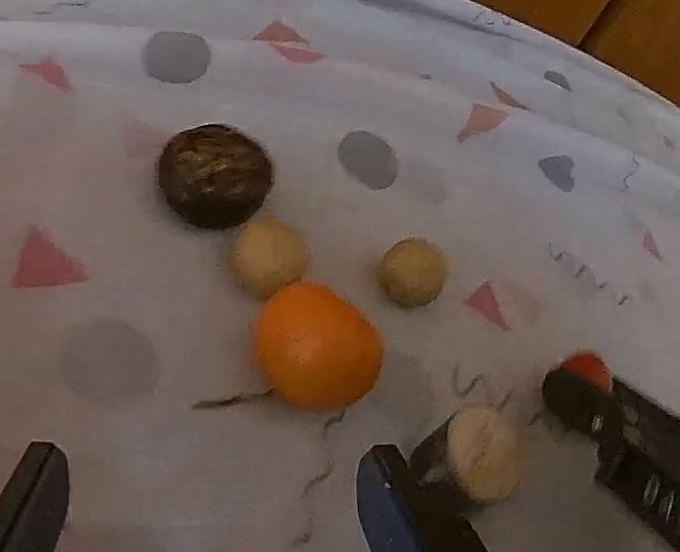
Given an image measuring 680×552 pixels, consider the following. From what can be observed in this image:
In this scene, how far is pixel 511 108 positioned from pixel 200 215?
203mm

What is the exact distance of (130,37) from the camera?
236 millimetres

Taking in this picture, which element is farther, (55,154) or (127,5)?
(127,5)

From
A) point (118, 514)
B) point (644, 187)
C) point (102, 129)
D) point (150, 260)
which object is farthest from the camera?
point (644, 187)

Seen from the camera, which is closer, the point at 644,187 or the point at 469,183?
the point at 469,183

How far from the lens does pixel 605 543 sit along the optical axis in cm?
21.5

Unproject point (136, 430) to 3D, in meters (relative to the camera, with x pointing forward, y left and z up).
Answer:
(0.159, 0.056, -0.043)

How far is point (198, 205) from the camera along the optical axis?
20.4cm

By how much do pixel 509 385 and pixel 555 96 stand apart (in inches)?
10.43

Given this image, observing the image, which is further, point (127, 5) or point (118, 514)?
point (127, 5)

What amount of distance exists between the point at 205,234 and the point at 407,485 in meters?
0.136

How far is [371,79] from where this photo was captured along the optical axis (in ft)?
0.925

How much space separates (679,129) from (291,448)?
20.35 inches

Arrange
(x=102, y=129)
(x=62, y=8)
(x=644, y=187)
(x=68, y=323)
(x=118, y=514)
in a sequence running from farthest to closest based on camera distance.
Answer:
(x=644, y=187), (x=62, y=8), (x=102, y=129), (x=68, y=323), (x=118, y=514)

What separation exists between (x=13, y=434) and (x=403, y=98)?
0.233 meters

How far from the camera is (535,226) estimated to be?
12.40 inches

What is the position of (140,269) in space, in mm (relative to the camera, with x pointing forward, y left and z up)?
(191, 65, 2)

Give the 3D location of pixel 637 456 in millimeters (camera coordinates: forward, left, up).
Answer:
(157, -90, -51)

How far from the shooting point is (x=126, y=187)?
20.7 cm

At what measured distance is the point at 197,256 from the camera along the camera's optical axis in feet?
0.673

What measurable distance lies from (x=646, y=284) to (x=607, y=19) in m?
0.256

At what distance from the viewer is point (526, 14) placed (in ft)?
1.464

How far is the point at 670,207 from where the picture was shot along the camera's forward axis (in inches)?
15.59
